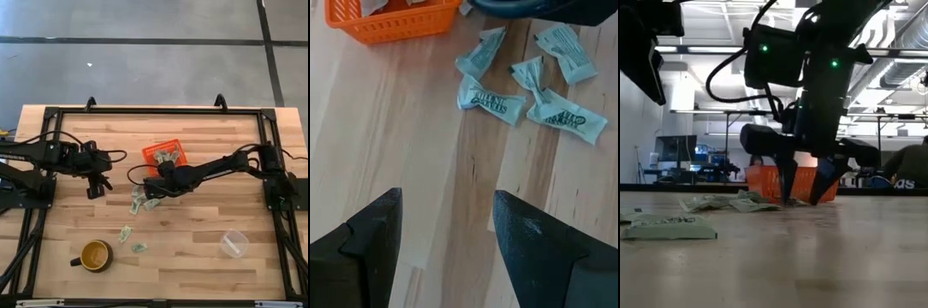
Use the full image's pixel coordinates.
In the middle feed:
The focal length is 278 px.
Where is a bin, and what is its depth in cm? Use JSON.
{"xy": [391, 18], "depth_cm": 22.2}
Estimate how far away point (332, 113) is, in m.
0.274
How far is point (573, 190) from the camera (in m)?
0.237
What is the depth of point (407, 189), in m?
0.255
